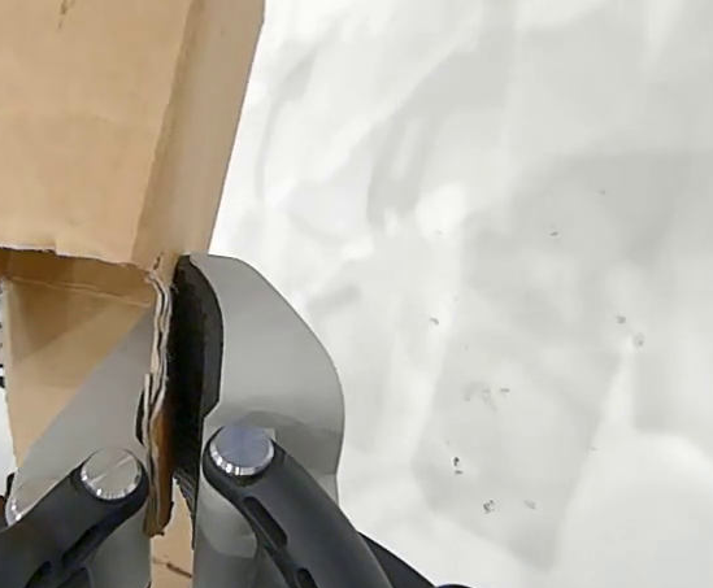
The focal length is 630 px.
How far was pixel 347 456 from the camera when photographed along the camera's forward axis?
33.8 centimetres

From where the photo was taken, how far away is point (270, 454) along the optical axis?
84 mm

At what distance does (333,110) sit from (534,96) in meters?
0.119

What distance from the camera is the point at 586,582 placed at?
257 millimetres

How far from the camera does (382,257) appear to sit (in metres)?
0.332

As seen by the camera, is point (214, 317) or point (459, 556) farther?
point (459, 556)

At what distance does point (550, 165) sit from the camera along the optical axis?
0.277 metres

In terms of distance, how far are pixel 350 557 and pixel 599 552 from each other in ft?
0.694

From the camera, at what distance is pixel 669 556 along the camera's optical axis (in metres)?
0.240

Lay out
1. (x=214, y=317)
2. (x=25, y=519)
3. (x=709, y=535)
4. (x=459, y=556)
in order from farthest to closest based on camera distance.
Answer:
(x=459, y=556) > (x=709, y=535) > (x=214, y=317) > (x=25, y=519)

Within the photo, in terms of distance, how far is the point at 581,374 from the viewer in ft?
0.865

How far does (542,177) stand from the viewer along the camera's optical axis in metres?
0.278

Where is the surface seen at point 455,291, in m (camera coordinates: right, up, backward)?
(0.041, 0.000, -0.303)

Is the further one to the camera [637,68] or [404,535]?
[404,535]

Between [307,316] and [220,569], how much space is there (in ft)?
0.916

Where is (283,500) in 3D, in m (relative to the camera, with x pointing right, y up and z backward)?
(-0.010, -0.027, -0.079)

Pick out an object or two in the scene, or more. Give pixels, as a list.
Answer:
- carton (75, 55)

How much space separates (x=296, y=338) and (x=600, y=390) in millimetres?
185
